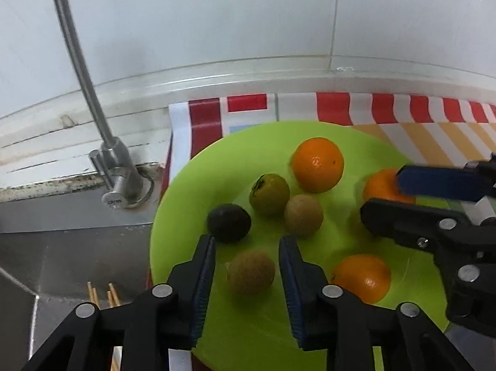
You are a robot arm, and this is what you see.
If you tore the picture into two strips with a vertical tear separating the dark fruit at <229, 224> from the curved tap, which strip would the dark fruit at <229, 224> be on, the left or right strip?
right

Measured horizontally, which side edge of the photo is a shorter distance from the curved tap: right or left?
left

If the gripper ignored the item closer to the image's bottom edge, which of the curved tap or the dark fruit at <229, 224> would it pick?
the curved tap

